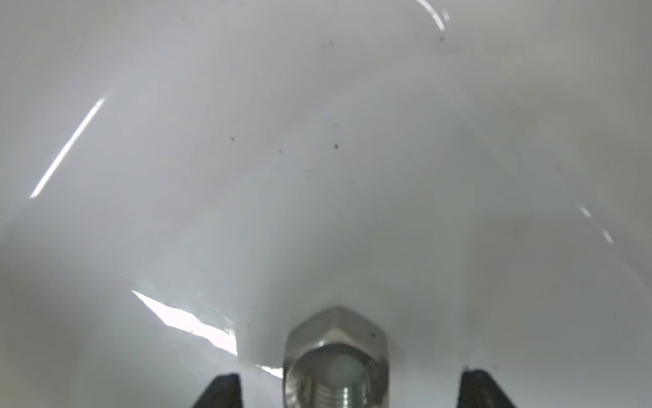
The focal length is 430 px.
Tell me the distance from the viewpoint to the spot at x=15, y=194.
0.100 m.
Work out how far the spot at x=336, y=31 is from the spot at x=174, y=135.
0.041 m.
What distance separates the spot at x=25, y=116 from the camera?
0.095 m.
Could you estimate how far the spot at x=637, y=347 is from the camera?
0.106 m.
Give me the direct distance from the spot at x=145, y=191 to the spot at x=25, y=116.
0.029 m.
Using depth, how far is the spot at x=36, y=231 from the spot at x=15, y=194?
0.009 m.
